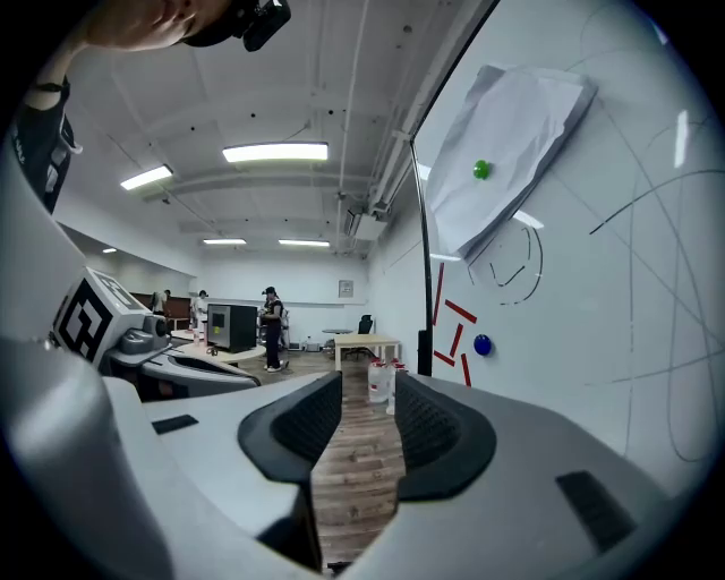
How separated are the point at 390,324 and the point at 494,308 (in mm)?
3161

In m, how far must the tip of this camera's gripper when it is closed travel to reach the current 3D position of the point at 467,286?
0.231

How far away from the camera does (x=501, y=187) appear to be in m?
0.173

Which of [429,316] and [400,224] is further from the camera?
[400,224]

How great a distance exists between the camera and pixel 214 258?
14.631ft

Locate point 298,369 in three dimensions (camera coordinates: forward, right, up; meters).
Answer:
(3.233, -1.368, -1.685)

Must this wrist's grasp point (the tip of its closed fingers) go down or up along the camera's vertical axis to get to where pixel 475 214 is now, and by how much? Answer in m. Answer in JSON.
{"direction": "up", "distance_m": 0.167}

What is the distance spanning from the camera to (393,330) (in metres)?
3.069

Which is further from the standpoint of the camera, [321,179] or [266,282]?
[266,282]

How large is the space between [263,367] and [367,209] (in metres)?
3.807

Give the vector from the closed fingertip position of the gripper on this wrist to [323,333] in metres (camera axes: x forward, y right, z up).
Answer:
(4.948, -1.243, -1.314)

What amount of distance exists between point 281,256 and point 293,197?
7.504 feet

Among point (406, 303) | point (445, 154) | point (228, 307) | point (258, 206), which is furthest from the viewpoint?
point (258, 206)

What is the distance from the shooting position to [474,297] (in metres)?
0.235

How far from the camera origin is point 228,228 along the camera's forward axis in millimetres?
3892

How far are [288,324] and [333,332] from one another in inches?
56.24

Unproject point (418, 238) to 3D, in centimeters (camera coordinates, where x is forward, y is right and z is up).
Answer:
(226.8, 75.7, 70.6)

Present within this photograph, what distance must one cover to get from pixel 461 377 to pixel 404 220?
9.341ft

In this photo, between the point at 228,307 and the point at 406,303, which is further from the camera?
the point at 406,303

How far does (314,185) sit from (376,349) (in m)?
3.824

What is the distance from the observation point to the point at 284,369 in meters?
3.152

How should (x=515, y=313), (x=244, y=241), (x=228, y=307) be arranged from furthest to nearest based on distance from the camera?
(x=244, y=241)
(x=228, y=307)
(x=515, y=313)

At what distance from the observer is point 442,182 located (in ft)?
0.982

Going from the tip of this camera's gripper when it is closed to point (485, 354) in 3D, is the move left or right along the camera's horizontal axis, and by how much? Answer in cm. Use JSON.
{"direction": "right", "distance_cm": 17.2}

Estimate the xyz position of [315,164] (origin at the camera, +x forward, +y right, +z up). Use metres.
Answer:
(2.383, -0.799, 2.038)

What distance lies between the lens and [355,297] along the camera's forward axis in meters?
5.257

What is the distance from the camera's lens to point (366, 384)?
105.99 inches
